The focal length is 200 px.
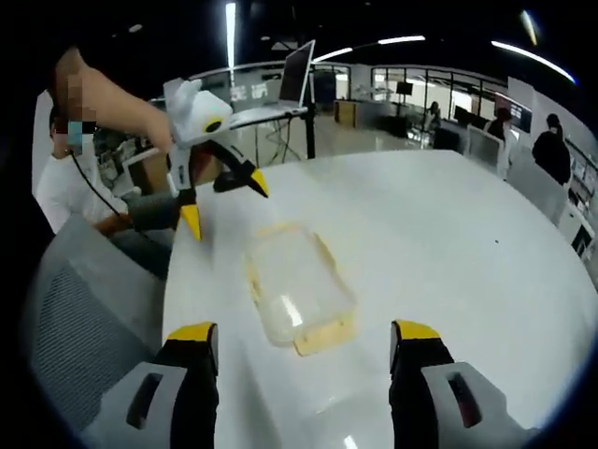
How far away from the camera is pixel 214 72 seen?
345.7 centimetres

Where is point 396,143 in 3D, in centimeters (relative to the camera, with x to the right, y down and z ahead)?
(191.4, -178.4, 344.9)

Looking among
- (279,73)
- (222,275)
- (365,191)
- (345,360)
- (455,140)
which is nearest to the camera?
(345,360)

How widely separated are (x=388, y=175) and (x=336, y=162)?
159mm

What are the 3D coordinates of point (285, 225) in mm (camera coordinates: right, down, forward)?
(-30, -8, 333)

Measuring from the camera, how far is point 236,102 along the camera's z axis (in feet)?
13.634

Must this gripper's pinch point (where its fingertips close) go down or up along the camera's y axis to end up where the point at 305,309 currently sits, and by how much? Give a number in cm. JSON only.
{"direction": "down", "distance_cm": 3.4}

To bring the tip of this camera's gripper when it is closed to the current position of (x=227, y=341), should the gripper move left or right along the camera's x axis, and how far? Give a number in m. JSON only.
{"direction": "left", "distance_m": 0.095}

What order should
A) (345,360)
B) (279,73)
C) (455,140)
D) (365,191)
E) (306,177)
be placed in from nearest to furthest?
(345,360)
(365,191)
(306,177)
(455,140)
(279,73)

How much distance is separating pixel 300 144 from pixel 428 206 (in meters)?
0.719

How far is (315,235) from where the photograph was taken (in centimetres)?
31.1

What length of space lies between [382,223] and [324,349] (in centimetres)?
23.5

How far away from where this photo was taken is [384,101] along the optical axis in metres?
3.925

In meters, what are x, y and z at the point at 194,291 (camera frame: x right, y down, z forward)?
(-0.148, 0.083, 0.234)

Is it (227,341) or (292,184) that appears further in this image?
(292,184)

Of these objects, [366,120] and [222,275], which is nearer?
[222,275]

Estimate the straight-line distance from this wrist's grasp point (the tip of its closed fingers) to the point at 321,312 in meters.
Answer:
0.091

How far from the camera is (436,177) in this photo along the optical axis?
49.0cm

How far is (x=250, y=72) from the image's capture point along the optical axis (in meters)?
3.769

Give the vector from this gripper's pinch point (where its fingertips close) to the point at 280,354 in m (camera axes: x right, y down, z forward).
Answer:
(-0.034, 0.071, 0.045)

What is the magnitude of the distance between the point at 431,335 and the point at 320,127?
500.4 cm

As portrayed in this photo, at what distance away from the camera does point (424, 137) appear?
12.100ft

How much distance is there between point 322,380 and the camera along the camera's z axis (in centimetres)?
15.0

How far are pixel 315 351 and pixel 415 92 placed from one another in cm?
572.1

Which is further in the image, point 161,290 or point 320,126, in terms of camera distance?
point 320,126

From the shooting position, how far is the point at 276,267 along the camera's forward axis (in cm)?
26.5

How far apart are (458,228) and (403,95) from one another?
17.532ft
